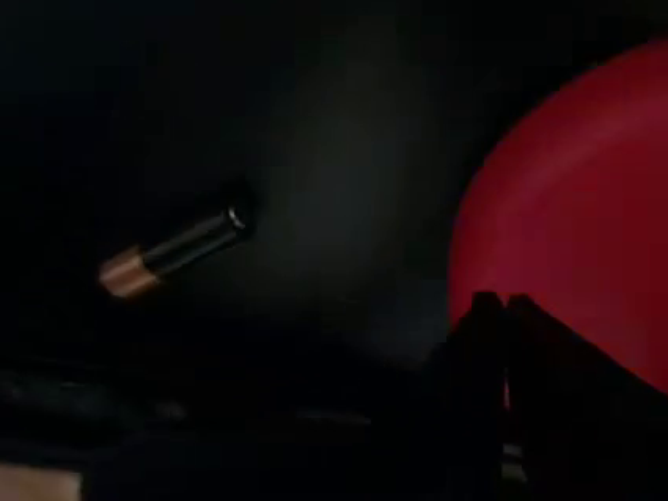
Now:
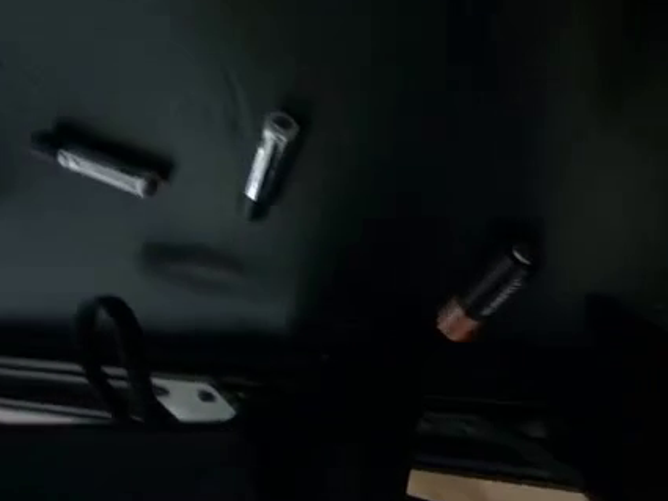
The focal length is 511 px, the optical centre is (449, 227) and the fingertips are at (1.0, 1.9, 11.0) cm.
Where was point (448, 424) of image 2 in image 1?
[48, 392]
